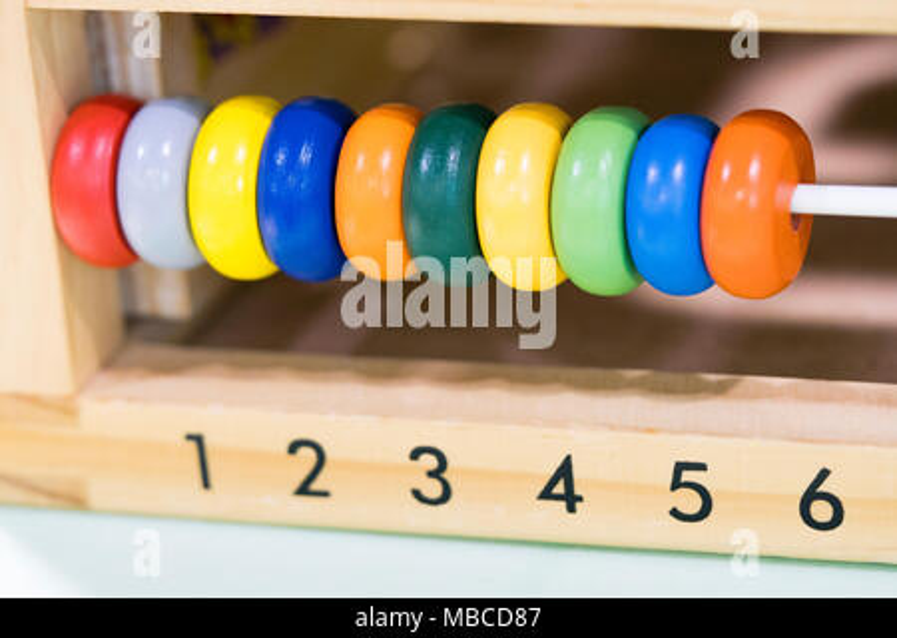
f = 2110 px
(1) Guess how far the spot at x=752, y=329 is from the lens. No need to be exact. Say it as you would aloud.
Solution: thirty-six centimetres
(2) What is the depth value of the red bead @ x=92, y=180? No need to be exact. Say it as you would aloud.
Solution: thirty centimetres
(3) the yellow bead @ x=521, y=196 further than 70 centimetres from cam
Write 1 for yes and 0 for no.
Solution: 0
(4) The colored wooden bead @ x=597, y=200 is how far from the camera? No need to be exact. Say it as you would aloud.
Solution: twenty-nine centimetres
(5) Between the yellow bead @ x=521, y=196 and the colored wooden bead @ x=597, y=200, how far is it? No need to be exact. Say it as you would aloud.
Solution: one centimetre
